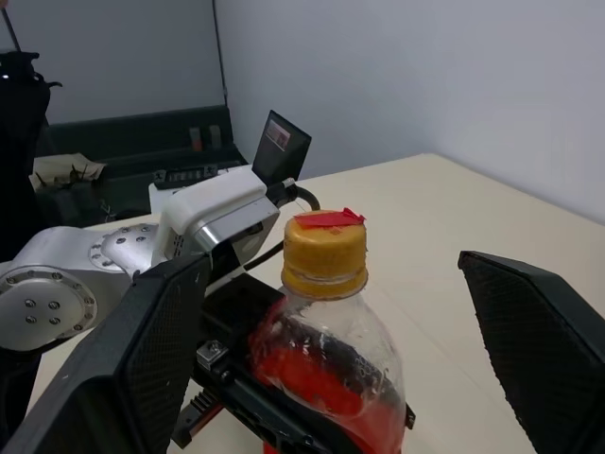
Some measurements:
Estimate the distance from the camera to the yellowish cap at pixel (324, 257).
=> approximately 4.4 inches
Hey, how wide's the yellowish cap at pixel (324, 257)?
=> approximately 1.0 inches
